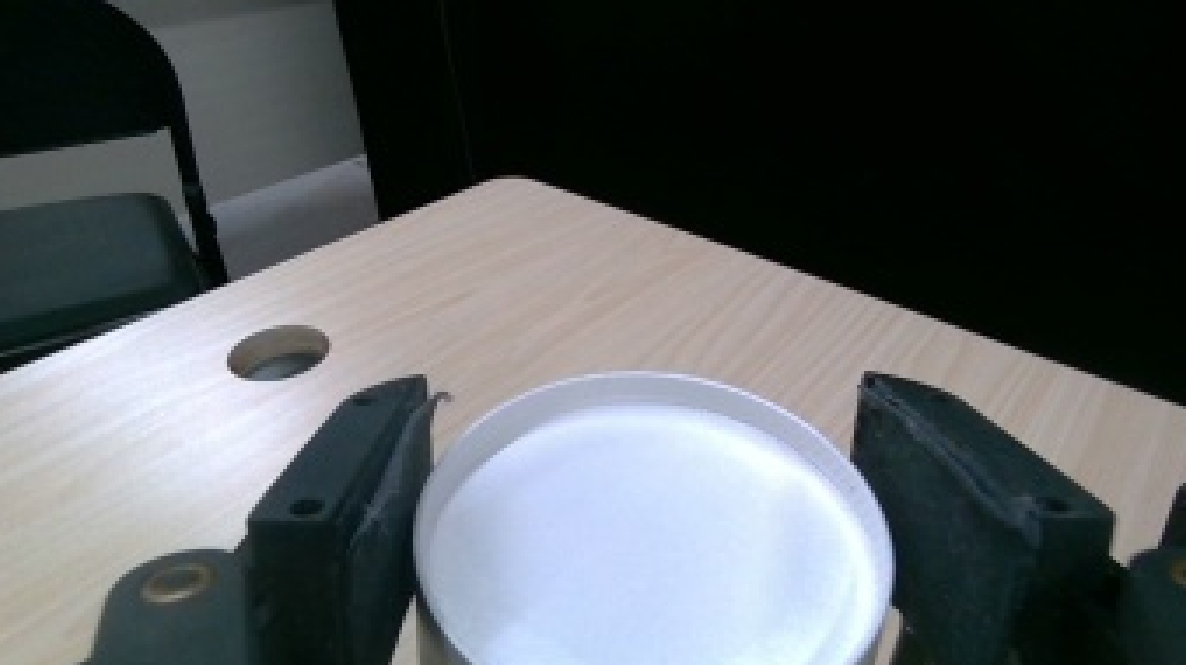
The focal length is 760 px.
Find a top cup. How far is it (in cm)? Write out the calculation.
Pixel: (652, 558)
Opposite edges: (421, 586), (890, 586)
Size in the image = 890 - 421 = 469 px
Physical size ≈ 4.9 cm
Distance from the camera = focal length * physical size / size in the image = 760 * 4.9 / 469 = 7.9 cm
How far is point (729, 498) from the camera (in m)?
0.09
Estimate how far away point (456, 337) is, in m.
0.39
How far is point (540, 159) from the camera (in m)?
1.41
